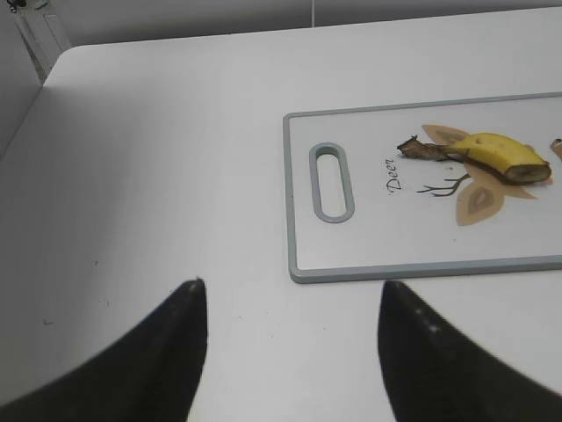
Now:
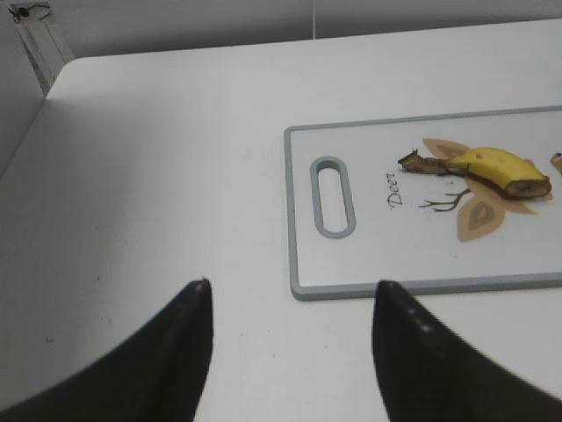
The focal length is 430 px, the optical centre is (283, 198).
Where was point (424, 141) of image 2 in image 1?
[424, 127]
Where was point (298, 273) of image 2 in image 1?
[296, 257]
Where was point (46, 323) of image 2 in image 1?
[43, 307]
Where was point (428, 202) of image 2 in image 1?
[428, 187]
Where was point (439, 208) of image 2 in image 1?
[438, 193]
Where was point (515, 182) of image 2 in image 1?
[515, 167]
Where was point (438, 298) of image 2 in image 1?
[438, 281]
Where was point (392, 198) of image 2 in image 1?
[391, 183]
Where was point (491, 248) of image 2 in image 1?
[490, 232]
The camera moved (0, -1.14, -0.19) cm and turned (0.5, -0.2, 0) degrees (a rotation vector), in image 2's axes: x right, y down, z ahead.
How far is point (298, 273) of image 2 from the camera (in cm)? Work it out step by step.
Same point in image 1: (296, 257)
Lens distortion: small
With the camera's turn undone = (296, 257) rotated by (-0.5, 0.2, 0) degrees = (298, 261)
Shift in y = 261 − 273 = -12 px
Pixels from centre = 261 − 198 = 63 px
Depth = (focal length × move down − pixels from centre × move ahead) ÷ shift = (430 × (-1.14) − 63 × (-0.19)) ÷ (-12) = (-490.2 − (-11.97)) ÷ (-12) = -478.23 ÷ (-12) = 39.9 cm
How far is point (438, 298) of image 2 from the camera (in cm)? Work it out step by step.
Same point in image 1: (438, 281)
Lens distortion: small
With the camera's turn undone = (438, 281) rotated by (-0.5, 0.2, 0) degrees = (440, 285)
Shift in y = 285 − 298 = -13 px
Pixels from centre = 285 − 198 = 87 px
Depth = (focal length × move down − pixels from centre × move ahead) ÷ shift = (430 × (-1.14) − 87 × (-0.19)) ÷ (-13) = (-490.2 − (-16.53)) ÷ (-13) = -473.67 ÷ (-13) = 36.4 cm
